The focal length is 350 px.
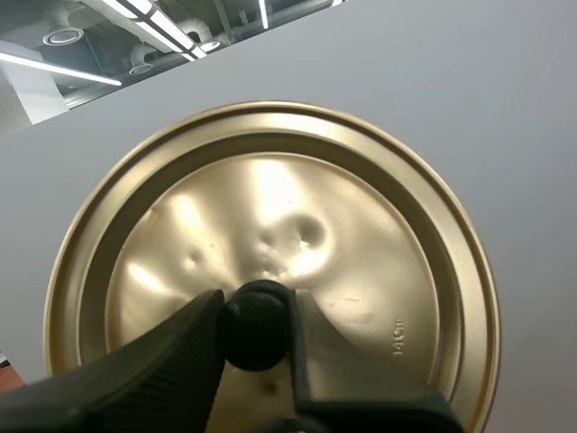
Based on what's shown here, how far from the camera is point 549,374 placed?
1.735 feet

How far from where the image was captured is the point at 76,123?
0.400 metres

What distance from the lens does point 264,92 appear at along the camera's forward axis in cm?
39.1

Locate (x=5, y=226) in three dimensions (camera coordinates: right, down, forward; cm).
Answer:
(-36.8, 1.4, 44.1)

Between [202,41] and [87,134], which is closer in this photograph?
[87,134]

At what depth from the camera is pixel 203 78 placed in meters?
0.386

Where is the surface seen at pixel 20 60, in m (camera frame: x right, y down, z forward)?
(-2.508, -1.415, 3.175)

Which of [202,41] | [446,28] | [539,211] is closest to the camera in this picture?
[446,28]

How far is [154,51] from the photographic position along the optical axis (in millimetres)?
3418

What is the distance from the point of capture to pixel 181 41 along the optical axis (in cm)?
300.4

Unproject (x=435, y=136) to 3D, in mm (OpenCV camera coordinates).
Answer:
(168, -95, 419)

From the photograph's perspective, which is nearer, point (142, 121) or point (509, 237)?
point (142, 121)

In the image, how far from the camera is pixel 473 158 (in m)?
0.430

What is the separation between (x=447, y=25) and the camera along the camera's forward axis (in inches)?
15.06

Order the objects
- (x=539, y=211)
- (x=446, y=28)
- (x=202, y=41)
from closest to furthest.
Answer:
(x=446, y=28), (x=539, y=211), (x=202, y=41)

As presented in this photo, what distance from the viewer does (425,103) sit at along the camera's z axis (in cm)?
40.6

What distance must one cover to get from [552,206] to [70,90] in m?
4.275

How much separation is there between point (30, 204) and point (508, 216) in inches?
23.94

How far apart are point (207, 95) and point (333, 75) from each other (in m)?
0.142

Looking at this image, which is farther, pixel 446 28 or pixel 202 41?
pixel 202 41

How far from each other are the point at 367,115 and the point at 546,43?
0.215 meters

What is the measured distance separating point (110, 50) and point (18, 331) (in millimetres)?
3684

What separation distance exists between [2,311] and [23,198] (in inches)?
6.84
